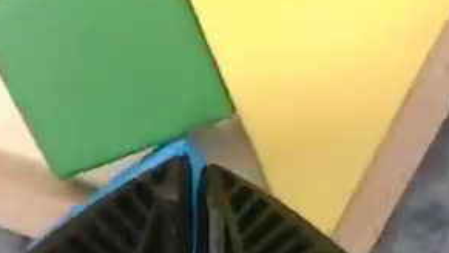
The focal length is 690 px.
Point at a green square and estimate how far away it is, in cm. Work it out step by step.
Location: (96, 45)
Endpoints: (12, 93), (196, 22)
Apparent size = √((196 − 12)² + (93 − 22)²) = 197 px
Physical size ≈ 3.4 cm
Distance = focal length × physical size ÷ apparent size = 690 × 3.4 ÷ 197 = 11.9 cm
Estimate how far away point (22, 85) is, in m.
0.120
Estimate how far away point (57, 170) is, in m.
0.125
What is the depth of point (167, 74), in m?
0.120
